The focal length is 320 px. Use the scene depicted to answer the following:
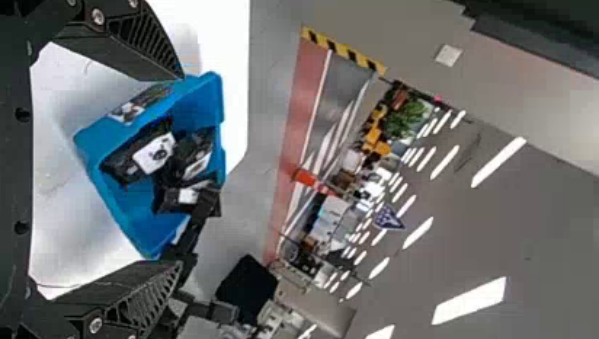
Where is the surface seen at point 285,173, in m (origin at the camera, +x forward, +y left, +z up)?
(4.830, 0.212, -0.067)

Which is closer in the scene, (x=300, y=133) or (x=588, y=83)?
(x=588, y=83)

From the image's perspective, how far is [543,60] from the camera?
1949mm

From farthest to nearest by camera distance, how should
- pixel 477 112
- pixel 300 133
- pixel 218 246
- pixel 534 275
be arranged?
pixel 300 133 → pixel 218 246 → pixel 534 275 → pixel 477 112

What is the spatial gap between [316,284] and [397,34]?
6685mm

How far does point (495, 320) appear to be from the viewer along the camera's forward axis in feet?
9.186

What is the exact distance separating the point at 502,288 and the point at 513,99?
5.996 ft

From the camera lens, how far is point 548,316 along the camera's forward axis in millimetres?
2342

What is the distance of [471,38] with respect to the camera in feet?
6.781

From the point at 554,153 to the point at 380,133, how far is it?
8.323 metres

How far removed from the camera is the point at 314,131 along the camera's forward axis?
502.0 cm

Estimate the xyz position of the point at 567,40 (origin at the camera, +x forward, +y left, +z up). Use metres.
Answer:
(1.229, -1.048, 0.507)

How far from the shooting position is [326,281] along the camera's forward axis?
800.8 cm

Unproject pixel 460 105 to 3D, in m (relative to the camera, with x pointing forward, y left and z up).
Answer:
(2.385, -1.217, 0.486)

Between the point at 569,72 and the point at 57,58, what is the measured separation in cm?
253.2

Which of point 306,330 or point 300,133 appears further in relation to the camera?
point 306,330

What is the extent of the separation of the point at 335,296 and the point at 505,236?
16.868 ft

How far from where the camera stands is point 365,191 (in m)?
9.814

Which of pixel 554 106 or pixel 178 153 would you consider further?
pixel 554 106

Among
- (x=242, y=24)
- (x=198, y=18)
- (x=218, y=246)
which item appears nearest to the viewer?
(x=198, y=18)

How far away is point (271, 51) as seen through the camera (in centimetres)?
244.8

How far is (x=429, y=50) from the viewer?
7.371 ft

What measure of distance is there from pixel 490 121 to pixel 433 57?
2.126 ft
